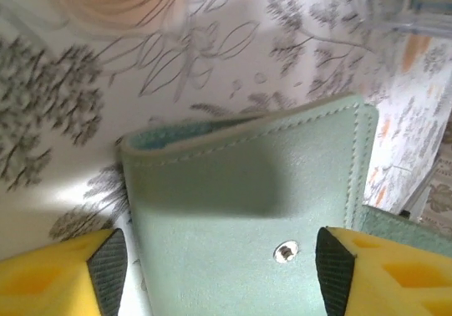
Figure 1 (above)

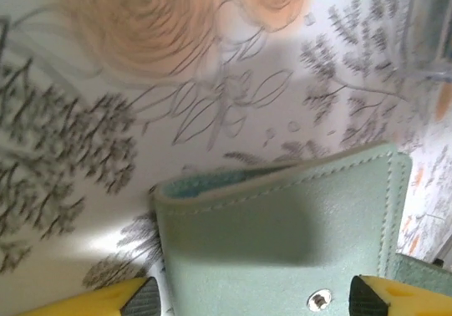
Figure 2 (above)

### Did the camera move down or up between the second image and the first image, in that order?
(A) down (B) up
(A) down

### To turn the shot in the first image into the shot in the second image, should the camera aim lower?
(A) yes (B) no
(B) no

